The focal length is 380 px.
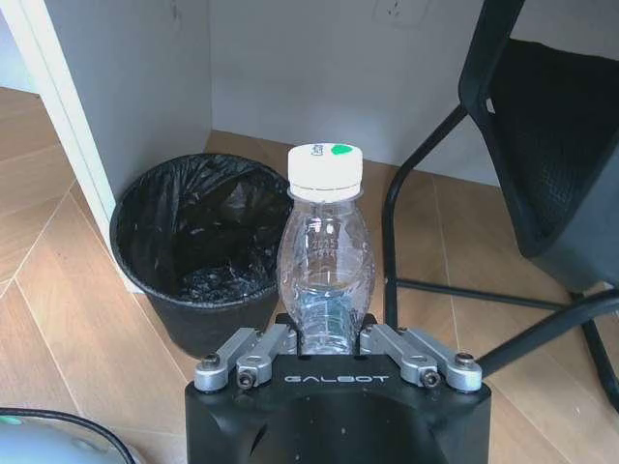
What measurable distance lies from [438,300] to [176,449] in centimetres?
56.4

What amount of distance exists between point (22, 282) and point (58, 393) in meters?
0.231

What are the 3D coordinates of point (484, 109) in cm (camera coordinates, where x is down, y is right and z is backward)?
(-16.5, 23.6, -49.5)

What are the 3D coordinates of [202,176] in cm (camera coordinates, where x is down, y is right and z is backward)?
(-9.1, -15.7, -58.3)

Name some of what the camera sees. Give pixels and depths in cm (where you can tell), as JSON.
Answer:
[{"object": "black chair", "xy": [543, 175], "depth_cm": 38.1}, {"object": "clear plastic bottle", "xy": [325, 253]}, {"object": "black bin", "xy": [198, 251], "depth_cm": 69.2}]

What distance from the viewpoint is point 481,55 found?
0.468 meters

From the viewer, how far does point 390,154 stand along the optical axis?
100.1cm

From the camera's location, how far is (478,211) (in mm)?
963

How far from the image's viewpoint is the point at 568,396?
0.695 meters

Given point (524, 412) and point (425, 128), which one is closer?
point (524, 412)

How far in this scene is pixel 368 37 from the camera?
74.9cm

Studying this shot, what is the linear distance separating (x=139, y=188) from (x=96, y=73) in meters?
0.164

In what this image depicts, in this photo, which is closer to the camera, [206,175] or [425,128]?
[206,175]

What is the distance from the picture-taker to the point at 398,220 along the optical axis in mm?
912

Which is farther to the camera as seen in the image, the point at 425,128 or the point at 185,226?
the point at 425,128

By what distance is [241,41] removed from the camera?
807mm

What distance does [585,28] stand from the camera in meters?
0.692

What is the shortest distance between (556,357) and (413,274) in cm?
31.4
